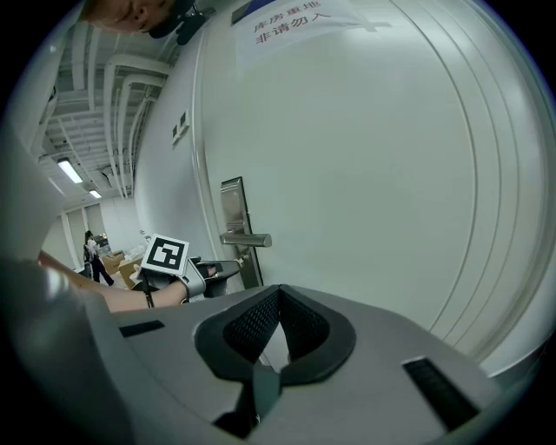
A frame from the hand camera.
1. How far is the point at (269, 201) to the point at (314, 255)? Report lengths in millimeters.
136 mm.
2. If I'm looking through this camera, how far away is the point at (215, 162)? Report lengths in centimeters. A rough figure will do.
31 cm.
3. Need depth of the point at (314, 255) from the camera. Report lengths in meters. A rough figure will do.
0.24 m.
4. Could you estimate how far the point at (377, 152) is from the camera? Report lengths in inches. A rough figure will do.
6 in.
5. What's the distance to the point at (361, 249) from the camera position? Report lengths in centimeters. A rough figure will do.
19 cm.
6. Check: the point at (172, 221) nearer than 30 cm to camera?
Nope.
